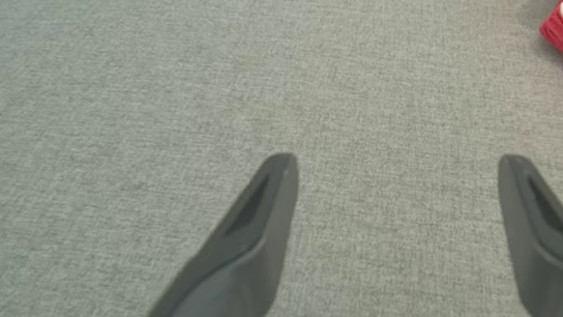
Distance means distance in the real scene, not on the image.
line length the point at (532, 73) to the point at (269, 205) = 6.8 inches
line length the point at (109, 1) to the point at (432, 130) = 7.3 inches
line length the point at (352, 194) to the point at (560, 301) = 4.3 inches
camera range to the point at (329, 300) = 6.1 inches
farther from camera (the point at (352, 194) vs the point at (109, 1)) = the point at (109, 1)
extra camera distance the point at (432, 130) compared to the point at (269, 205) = 4.0 inches
